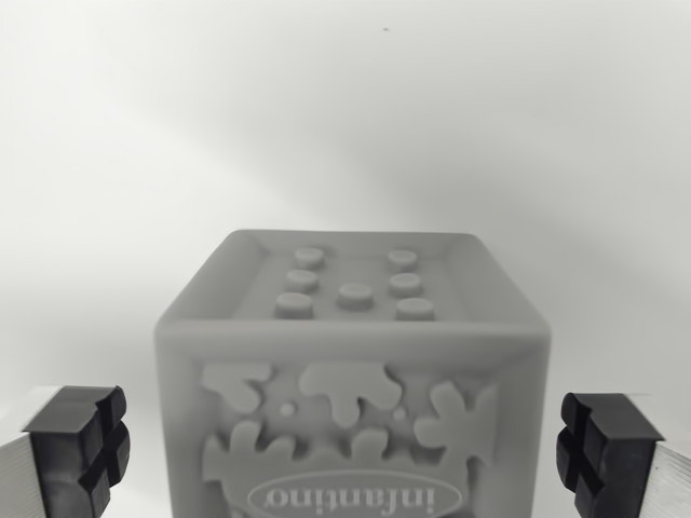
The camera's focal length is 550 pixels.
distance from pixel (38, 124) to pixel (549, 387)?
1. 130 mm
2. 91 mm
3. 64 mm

1

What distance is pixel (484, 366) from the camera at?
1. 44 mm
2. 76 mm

2

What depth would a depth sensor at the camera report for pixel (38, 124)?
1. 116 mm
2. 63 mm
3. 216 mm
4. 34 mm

1

